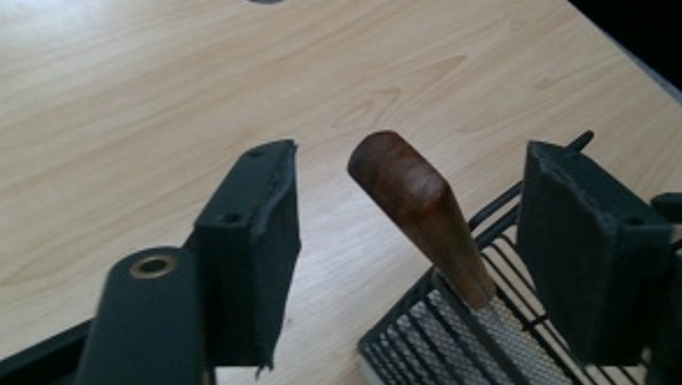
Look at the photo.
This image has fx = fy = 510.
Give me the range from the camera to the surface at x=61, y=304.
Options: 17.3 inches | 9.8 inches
9.8 inches
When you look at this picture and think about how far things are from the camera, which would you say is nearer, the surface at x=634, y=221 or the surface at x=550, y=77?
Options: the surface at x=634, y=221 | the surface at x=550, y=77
the surface at x=634, y=221
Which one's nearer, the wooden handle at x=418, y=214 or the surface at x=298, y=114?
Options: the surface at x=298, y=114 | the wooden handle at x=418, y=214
the wooden handle at x=418, y=214
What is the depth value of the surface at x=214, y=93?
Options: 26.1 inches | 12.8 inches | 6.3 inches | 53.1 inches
12.8 inches
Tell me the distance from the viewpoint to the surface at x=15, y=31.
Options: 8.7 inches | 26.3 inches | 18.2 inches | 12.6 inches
12.6 inches
